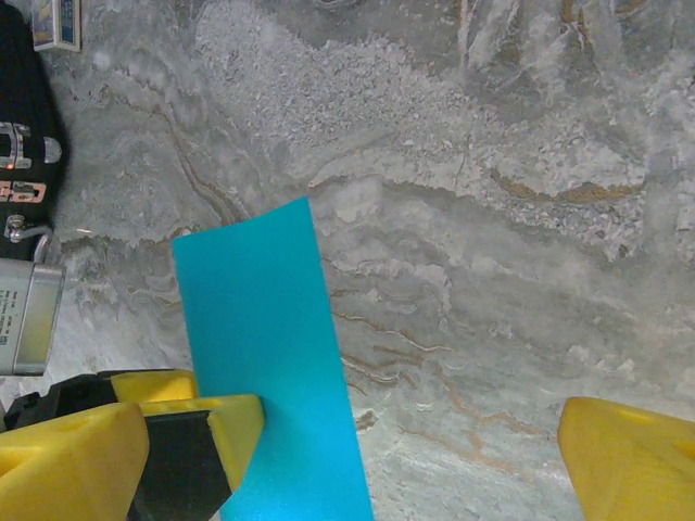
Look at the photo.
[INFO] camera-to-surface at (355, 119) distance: 164 millimetres
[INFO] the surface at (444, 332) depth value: 147 millimetres
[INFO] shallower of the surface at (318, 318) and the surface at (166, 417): the surface at (166, 417)
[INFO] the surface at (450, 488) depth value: 150 millimetres
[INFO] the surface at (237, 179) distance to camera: 217 millimetres
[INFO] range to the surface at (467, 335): 141 millimetres
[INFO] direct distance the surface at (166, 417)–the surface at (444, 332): 109 millimetres
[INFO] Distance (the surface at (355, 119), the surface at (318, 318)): 85 millimetres
